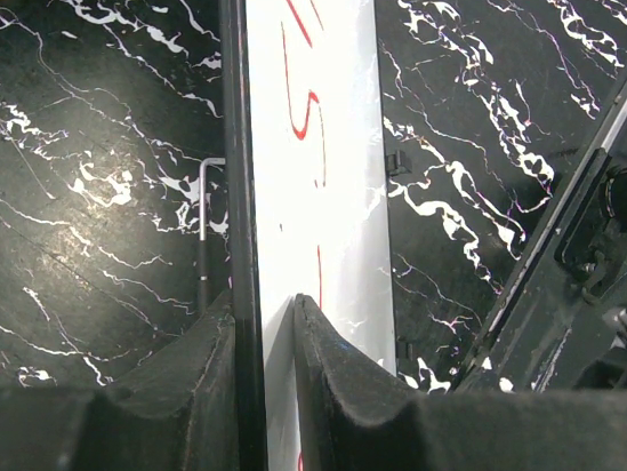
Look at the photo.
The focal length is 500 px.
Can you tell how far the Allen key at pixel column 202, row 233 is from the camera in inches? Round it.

~14 in

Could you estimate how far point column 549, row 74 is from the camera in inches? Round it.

~20 in

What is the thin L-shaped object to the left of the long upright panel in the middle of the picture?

It looks like a metal Allen key.

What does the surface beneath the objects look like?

It is a glossy black surface with white marble-like veins.

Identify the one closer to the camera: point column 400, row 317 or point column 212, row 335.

Point column 212, row 335

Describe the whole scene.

A long white panel with red marks and a dark edge runs down the middle of the view. A thin bent metal rod lies to its left, and dark equipment with a metallic edge is on the right. Dark gripper fingers reach in from the bottom, and the surface behind everything has a marbled pattern.

